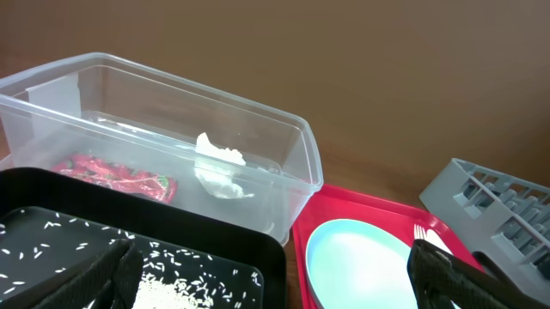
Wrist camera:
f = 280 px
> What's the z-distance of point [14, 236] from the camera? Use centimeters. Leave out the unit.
23.9
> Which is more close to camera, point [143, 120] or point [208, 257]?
point [208, 257]
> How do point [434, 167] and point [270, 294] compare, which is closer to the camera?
point [270, 294]
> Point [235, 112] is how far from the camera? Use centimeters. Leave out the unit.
41.9
